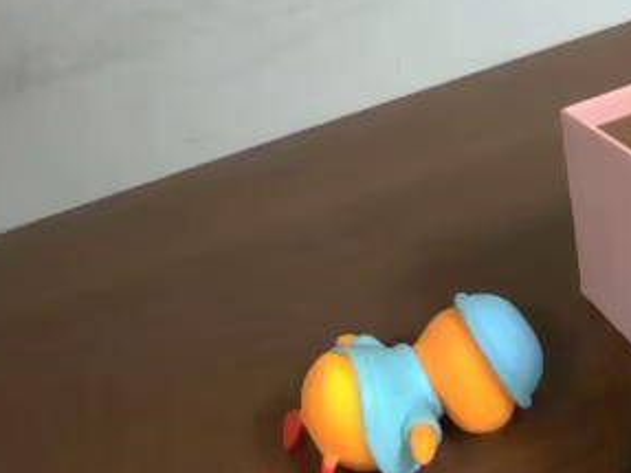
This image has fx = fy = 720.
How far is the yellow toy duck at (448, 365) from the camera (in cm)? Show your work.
Actual size ≈ 10.0 cm
Edges: (314, 442), (526, 322)
Size in the image = √((526 - 314)² + (442 - 322)²) = 244 px
Distance = focal length × actual size / size in the image = 720 × 10.0 / 244 = 29.5 cm
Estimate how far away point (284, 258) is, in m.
0.47
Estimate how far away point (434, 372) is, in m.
0.30
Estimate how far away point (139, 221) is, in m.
0.58
